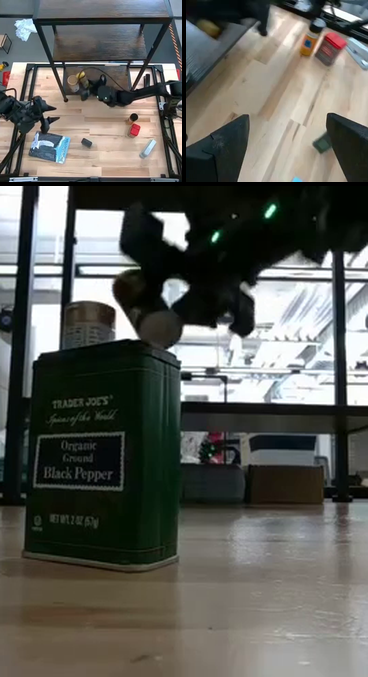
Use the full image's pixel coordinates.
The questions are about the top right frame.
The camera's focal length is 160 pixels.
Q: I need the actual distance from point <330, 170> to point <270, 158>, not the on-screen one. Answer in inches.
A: 5.2in
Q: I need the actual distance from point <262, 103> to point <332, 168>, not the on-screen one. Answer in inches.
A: 8.6in
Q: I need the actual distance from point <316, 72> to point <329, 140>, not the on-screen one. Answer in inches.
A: 9.9in
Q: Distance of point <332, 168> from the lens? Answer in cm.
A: 36.0cm
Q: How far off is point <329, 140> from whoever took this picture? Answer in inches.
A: 12.7in
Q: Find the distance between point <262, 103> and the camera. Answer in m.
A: 0.417m
